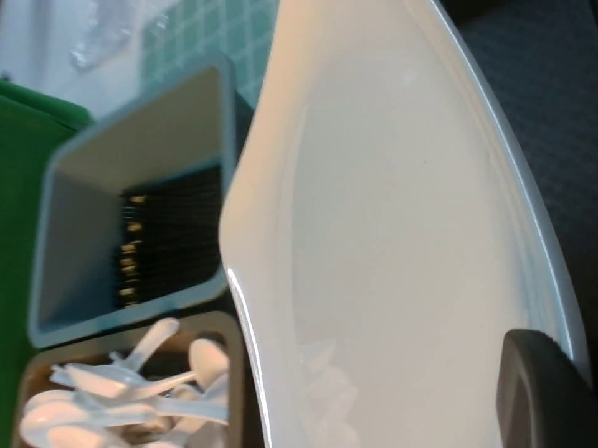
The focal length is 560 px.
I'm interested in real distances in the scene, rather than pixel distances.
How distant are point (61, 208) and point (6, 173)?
0.222 feet

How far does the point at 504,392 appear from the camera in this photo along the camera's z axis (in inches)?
4.32

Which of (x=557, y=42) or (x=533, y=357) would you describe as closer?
(x=533, y=357)

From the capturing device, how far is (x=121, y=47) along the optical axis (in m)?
0.844

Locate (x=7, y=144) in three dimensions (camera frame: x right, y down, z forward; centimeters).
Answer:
(-32.5, -8.9, 65.8)

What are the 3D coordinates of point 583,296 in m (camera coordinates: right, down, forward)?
(0.177, 0.045, 0.340)

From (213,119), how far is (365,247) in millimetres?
406

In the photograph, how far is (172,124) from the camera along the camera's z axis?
1.961 feet

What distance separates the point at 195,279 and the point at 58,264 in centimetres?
16.7

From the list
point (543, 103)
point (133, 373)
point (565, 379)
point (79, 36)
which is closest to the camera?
point (565, 379)

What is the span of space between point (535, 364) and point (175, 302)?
394mm

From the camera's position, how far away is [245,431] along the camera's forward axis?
39.1cm

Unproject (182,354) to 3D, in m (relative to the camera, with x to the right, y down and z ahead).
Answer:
(-0.096, 0.108, 0.471)

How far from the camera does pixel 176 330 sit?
17.62 inches

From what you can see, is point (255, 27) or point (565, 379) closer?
point (565, 379)

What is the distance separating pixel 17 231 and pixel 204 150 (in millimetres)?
221

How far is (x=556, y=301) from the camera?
0.349ft

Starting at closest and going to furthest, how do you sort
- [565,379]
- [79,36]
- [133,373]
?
[565,379] < [133,373] < [79,36]

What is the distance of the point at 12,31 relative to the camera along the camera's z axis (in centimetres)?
118.5

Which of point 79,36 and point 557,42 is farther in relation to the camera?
point 79,36

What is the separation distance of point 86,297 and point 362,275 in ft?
1.665

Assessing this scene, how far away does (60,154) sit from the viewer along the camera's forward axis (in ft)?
2.189

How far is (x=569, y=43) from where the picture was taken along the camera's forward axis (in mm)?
386
